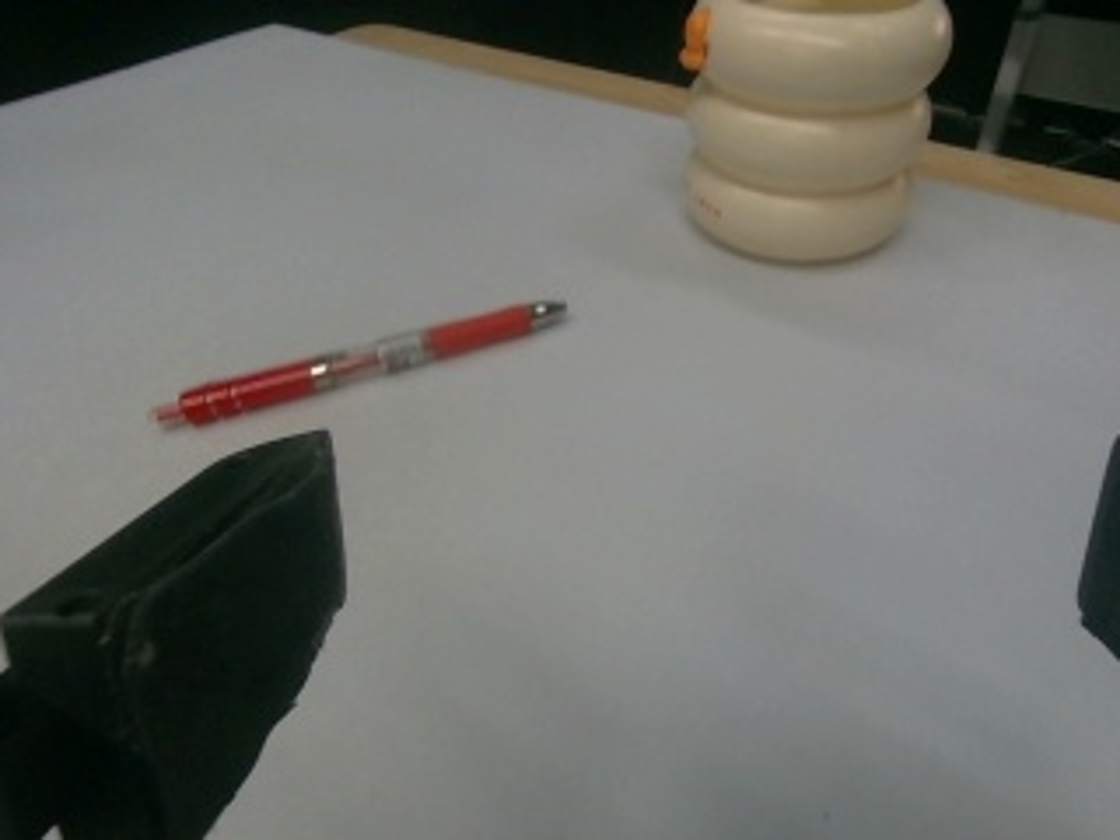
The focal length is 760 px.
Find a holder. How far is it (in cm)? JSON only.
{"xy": [813, 124], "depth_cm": 28.6}
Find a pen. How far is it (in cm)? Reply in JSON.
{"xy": [362, 362], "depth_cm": 27.3}
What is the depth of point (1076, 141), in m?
1.768
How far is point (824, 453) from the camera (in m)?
0.248
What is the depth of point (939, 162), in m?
0.455
